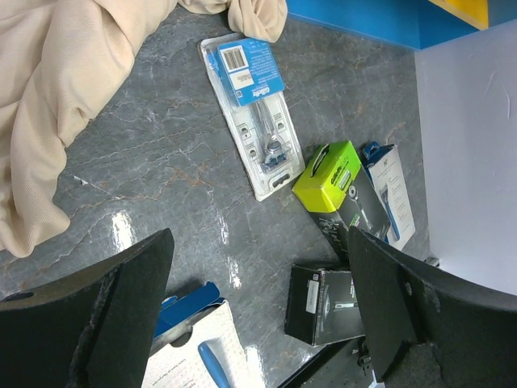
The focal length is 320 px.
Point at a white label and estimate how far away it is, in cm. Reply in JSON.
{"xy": [313, 290], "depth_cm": 41.3}
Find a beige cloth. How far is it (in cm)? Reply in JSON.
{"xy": [69, 52], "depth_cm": 22.8}
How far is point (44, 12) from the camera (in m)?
0.231
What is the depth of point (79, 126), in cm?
24.6
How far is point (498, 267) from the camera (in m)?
0.733
